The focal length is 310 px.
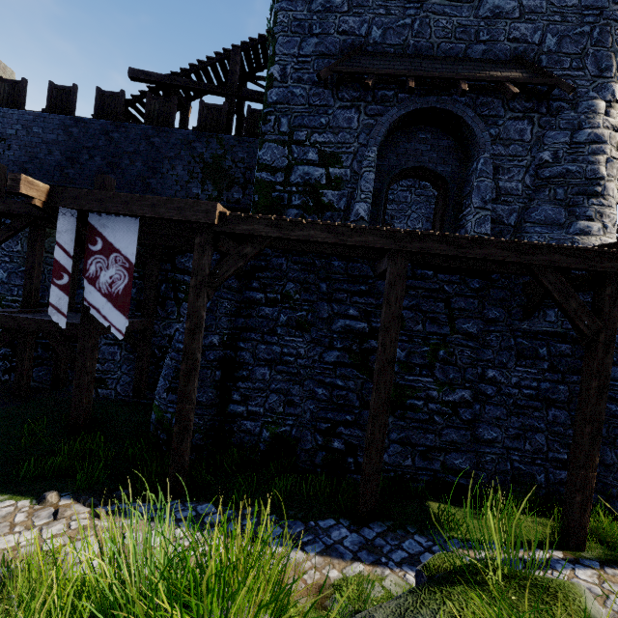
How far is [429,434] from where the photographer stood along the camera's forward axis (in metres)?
7.87

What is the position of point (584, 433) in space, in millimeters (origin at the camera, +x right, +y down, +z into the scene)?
(5200, 2340, 5828)

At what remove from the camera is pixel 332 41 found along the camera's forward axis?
8.93 metres

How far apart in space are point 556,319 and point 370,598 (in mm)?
7320

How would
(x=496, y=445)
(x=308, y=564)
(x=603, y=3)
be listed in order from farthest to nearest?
(x=603, y=3) > (x=496, y=445) > (x=308, y=564)

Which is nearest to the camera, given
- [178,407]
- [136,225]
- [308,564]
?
[308,564]

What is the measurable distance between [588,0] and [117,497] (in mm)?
16694

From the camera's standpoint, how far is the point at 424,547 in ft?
18.6

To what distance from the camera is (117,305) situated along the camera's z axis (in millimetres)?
6875

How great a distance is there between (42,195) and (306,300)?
246 inches

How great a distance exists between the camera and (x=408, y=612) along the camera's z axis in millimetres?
2570

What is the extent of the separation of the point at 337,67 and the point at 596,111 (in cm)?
700

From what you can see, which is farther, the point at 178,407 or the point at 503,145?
the point at 503,145

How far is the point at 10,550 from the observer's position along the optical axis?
14.9 ft

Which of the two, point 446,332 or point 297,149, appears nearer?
point 446,332

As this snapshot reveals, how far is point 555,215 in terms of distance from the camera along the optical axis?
8.24m

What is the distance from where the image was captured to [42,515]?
523cm

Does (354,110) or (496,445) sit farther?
(354,110)

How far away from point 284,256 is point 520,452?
308 inches

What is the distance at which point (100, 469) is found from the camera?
7086mm

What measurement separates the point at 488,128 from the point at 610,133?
307 centimetres

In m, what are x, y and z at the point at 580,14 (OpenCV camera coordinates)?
(7.33, -7.93, 8.34)

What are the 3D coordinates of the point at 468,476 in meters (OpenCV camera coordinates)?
(4.02, 4.21, 7.77)
